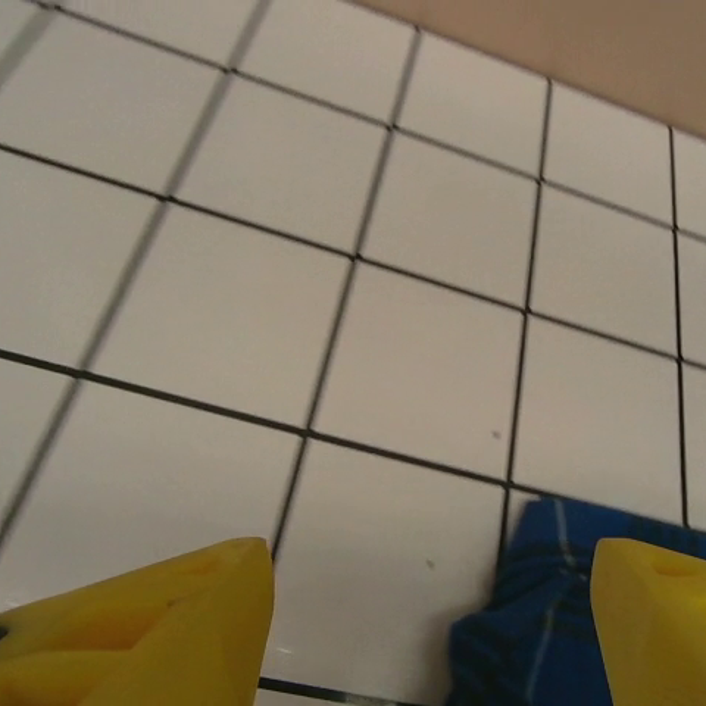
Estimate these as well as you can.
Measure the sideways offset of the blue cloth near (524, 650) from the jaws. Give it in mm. It comes to 39 mm to the right.
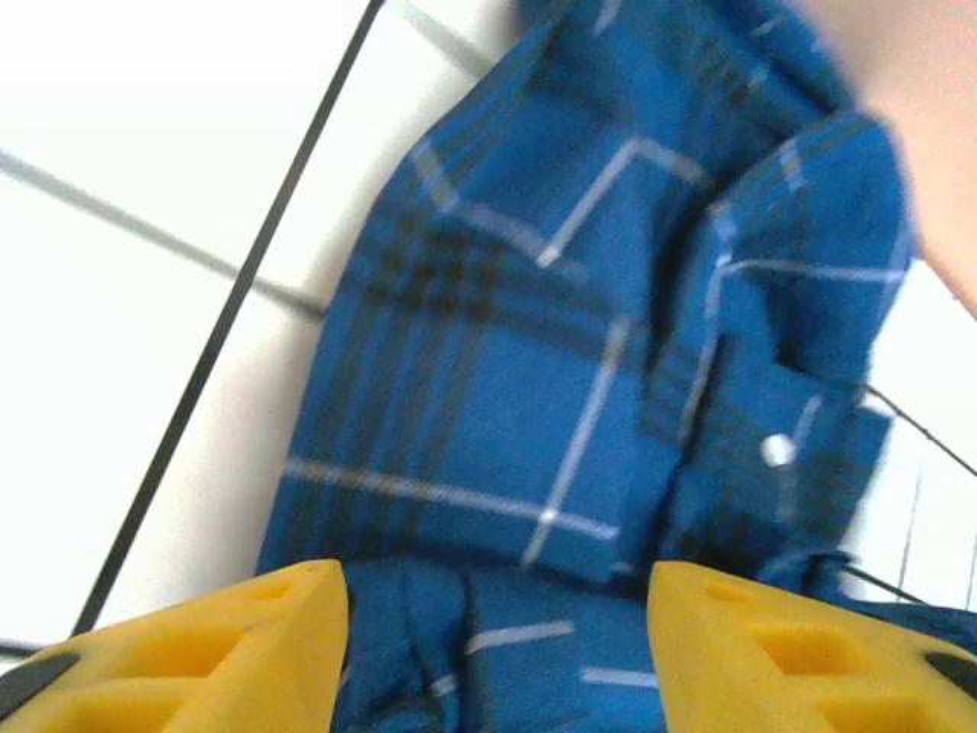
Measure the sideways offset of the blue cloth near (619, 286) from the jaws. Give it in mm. It comes to 35 mm to the right.
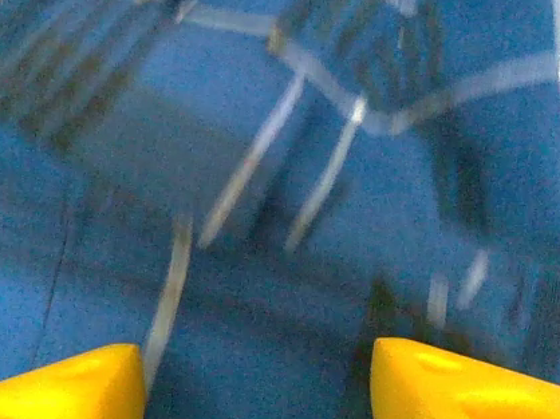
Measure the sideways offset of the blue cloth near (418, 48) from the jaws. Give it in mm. It comes to 53 mm to the right.
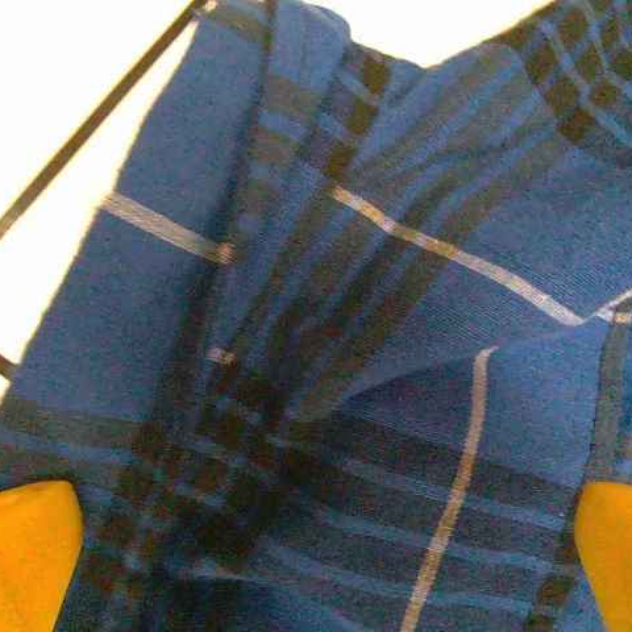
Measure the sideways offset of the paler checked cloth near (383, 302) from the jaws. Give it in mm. It comes to 11 mm to the right.
